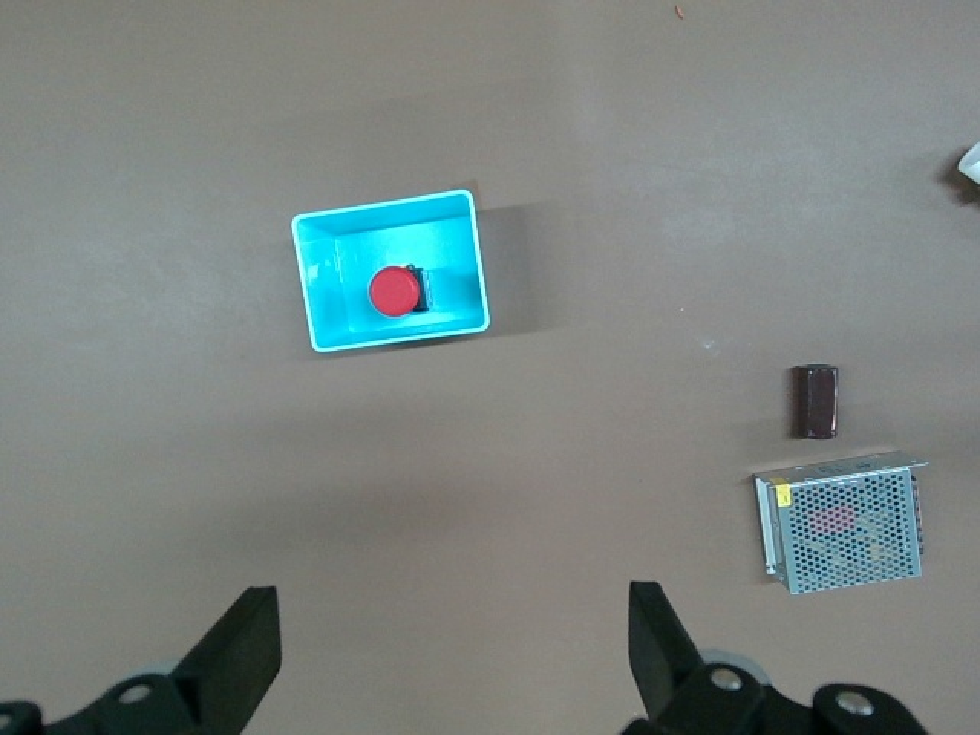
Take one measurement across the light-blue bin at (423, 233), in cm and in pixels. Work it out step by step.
Physical size ≈ 15.4 cm
Endpoints: (302, 286), (479, 259)
Size in the image = √((479 − 302)² + (286 − 259)²) = 179 px
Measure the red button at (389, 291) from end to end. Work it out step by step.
Physical size ≈ 4.0 cm
Endpoints: (369, 291), (420, 291)
Size in the image = 420 − 369 = 51 px
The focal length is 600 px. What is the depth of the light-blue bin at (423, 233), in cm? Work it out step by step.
Distance = focal length × physical size / size in the image = 600 × 15.4 / 179 = 51.6 cm
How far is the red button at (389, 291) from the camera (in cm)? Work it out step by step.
Distance = focal length × physical size / size in the image = 600 × 4.0 / 51 = 47.1 cm
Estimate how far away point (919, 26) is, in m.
0.475
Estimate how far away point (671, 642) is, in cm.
11.9
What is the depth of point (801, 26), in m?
0.481
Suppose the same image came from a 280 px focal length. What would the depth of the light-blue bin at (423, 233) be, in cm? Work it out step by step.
Distance = focal length × physical size / size in the image = 280 × 15.4 / 179 = 24.1 cm
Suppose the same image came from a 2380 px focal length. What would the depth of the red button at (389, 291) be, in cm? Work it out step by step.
Distance = focal length × physical size / size in the image = 2380 × 4.0 / 51 = 186.7 cm
